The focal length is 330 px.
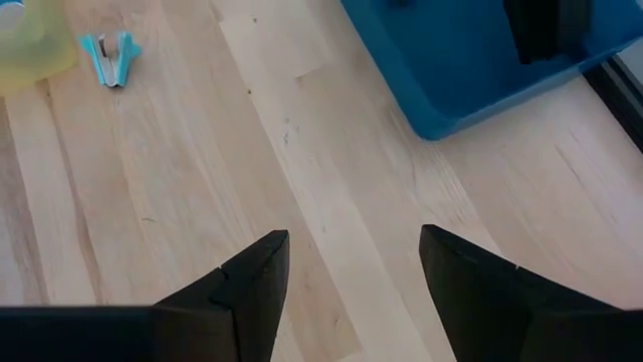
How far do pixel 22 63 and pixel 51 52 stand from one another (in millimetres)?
28

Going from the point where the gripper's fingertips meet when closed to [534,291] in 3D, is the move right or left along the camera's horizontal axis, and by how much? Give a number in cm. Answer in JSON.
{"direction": "right", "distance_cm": 3.1}

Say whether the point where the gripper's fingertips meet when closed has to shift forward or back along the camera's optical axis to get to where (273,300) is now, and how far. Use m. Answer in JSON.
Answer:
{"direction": "back", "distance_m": 0.025}

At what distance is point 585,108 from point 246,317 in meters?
0.368

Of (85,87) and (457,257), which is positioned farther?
(85,87)

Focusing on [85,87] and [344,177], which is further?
[85,87]

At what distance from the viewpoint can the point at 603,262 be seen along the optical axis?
0.269 m

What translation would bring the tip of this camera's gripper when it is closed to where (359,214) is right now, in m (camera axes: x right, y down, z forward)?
(0.022, 0.010, 0.181)

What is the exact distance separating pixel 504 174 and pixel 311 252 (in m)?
0.187

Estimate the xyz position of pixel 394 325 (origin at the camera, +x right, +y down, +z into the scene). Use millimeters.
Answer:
(59, 117, 266)

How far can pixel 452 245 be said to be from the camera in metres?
0.087

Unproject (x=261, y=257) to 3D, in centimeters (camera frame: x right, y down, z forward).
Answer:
(-1.5, 1.8, 7.9)

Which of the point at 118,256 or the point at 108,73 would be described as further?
the point at 108,73

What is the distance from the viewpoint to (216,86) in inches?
12.96

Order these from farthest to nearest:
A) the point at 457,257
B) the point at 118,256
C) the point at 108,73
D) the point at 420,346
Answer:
the point at 108,73
the point at 118,256
the point at 420,346
the point at 457,257

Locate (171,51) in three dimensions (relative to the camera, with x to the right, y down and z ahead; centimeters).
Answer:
(-16.0, -13.8, 34.3)

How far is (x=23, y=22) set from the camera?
281mm

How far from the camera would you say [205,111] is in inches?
12.72

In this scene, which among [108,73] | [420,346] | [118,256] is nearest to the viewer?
[420,346]

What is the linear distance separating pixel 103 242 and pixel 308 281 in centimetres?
19.1

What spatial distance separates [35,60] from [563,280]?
525 millimetres

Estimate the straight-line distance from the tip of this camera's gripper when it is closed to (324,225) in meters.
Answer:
0.181

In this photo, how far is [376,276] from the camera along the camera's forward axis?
0.277m

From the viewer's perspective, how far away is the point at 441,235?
0.095m

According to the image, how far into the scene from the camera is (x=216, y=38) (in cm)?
34.4

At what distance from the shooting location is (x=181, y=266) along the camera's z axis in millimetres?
286

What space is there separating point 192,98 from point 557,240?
362 millimetres
